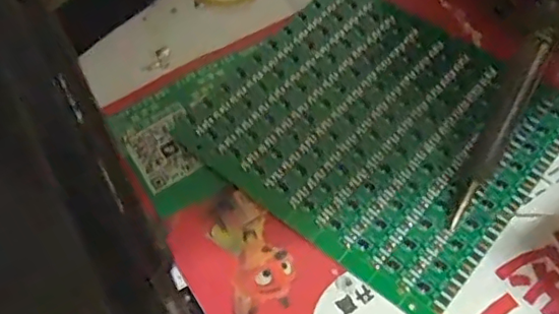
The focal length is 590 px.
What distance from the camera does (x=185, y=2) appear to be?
235mm

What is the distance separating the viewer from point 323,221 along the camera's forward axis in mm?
179

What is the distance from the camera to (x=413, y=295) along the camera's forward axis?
0.167 metres

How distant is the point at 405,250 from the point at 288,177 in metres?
0.041

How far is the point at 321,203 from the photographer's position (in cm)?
18.1

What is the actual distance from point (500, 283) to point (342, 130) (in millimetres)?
65

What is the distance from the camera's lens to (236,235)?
180 millimetres

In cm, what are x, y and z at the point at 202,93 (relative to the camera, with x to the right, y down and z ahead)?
(-2.7, -2.2, 20.4)

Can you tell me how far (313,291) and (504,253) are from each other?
0.189 ft

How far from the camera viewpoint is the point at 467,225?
0.177 meters

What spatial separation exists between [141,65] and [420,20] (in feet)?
0.339

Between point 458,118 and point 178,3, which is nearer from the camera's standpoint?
point 458,118

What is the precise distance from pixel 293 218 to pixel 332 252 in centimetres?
1.6

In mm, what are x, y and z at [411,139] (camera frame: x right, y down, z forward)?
(42, -6, 194)

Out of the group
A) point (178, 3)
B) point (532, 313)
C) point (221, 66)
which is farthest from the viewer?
point (178, 3)

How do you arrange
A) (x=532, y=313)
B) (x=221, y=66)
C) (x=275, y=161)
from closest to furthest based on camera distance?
(x=532, y=313)
(x=275, y=161)
(x=221, y=66)

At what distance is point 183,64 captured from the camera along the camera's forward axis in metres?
0.216

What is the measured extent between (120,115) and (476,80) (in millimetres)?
122

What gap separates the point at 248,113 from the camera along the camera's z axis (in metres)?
0.199

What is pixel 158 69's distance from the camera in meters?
0.214

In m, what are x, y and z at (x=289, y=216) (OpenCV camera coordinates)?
(0.003, 0.018, 0.179)

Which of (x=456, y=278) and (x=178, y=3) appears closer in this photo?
(x=456, y=278)
